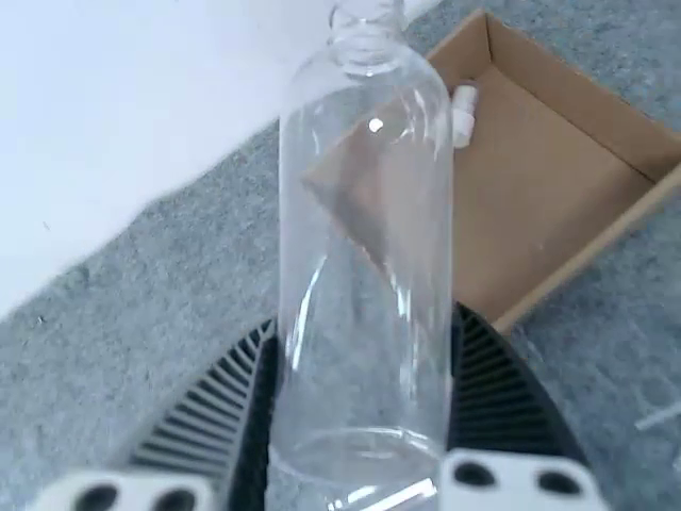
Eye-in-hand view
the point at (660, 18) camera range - 35 cm
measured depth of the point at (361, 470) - 13 cm
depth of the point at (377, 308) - 14 cm
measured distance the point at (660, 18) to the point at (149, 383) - 49 cm
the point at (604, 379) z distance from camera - 30 cm
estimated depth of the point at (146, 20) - 36 cm
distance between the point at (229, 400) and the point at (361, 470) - 5 cm
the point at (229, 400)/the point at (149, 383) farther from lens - the point at (149, 383)
